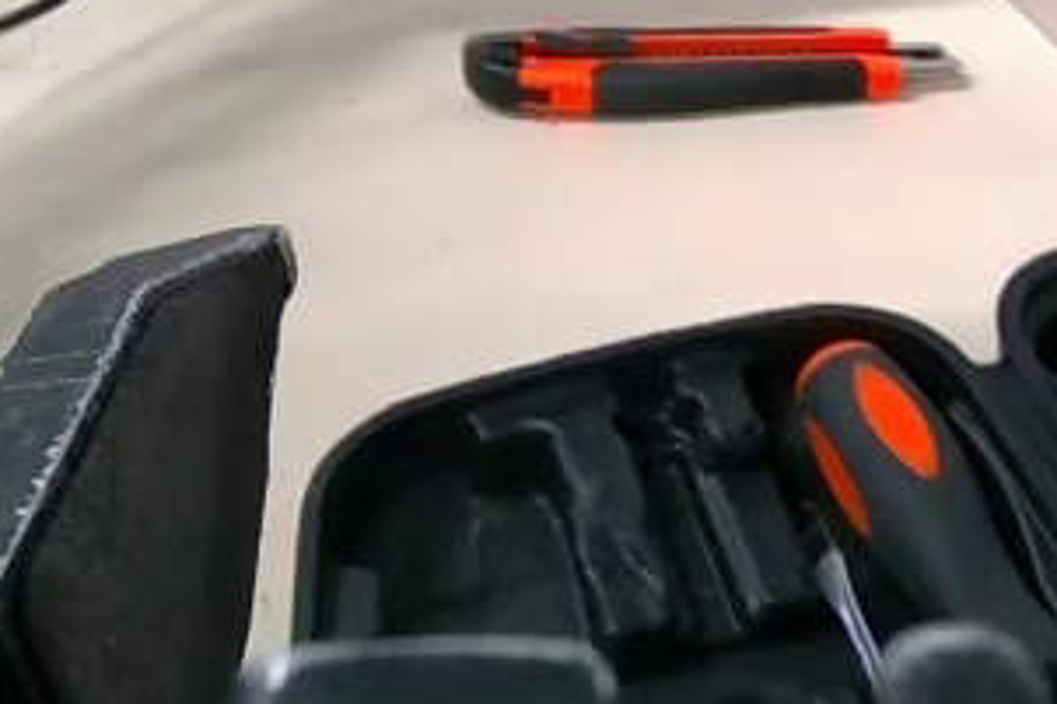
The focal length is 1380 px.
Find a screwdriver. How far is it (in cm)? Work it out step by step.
Pixel: (915, 516)
Edge pixels: (856, 555), (977, 485)
Span in the image = sqrt((977 - 856)**2 + (555 - 485)**2) = 140 px
Real span ~ 2.6 cm
Depth = focal length * real span / span in the image = 1380 * 2.6 / 140 = 25.6 cm
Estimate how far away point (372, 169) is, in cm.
40.9
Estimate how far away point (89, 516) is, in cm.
6.4
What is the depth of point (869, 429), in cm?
27.0
